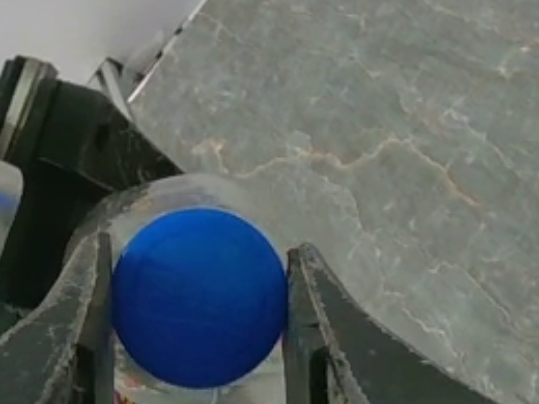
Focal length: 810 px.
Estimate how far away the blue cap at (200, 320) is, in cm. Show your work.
Real size ≈ 2.8 cm
Endpoints: (200, 210), (200, 386)
Size in pixels = 386 - 210 = 176 px
Distance from the camera = focal length * real size / size in pixels = 810 * 2.8 / 176 = 12.9 cm
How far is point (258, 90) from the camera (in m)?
0.600
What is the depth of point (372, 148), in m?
0.493
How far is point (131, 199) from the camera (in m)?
0.216
